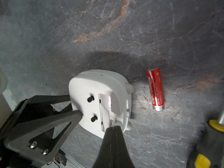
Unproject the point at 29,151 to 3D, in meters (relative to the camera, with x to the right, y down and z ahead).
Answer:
(-0.103, 0.078, 0.121)

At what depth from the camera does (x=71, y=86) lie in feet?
0.461

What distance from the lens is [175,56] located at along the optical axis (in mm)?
97

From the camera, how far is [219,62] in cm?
8.3

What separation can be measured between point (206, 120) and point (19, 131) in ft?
0.691

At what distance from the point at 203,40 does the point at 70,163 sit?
49.5 centimetres

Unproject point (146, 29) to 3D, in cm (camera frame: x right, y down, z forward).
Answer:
(3.8, -5.6, 10.2)

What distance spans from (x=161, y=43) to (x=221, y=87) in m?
0.068

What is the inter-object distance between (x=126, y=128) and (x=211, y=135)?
88 mm

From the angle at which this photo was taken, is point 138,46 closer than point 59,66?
Yes

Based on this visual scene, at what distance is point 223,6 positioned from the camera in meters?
0.071

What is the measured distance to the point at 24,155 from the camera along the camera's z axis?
120 millimetres

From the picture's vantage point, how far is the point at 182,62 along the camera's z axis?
0.316 ft

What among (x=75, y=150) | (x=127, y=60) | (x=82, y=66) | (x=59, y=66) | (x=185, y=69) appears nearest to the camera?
(x=185, y=69)

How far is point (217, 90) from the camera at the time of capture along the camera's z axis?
0.297 feet

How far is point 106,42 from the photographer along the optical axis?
0.130 m

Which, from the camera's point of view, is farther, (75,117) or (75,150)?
(75,150)
